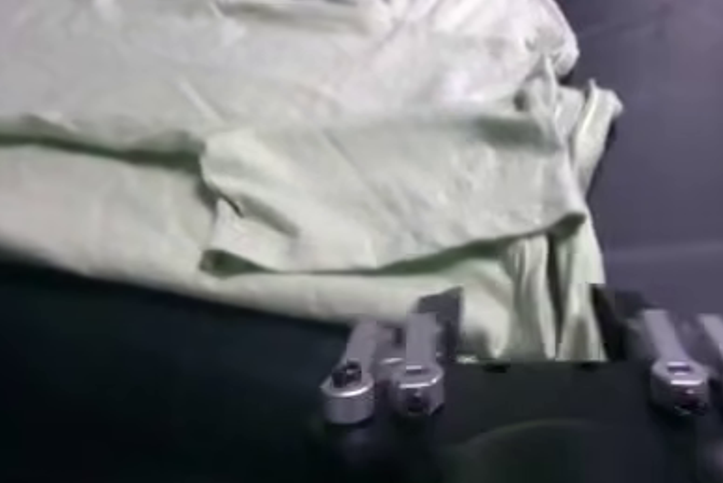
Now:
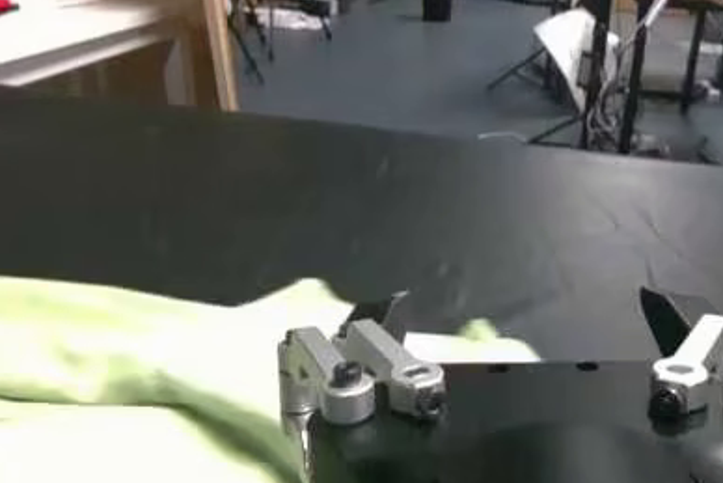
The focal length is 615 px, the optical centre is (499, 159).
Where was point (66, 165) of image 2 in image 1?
out of view
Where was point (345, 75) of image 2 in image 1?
out of view
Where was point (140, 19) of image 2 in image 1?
out of view
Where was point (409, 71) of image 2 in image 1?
out of view
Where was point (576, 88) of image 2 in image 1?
out of view
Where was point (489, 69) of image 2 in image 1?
out of view
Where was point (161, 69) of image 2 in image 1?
out of view
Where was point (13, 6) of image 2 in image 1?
out of view
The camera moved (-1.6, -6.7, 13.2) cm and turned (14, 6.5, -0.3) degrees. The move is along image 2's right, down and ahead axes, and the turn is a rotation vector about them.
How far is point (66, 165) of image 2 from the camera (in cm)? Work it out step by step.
Match in image 1: out of view, so can't triangulate
Depth ≈ 48.7 cm
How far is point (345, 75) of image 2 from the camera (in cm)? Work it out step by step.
Match in image 1: out of view, so can't triangulate
Depth ≈ 355.0 cm
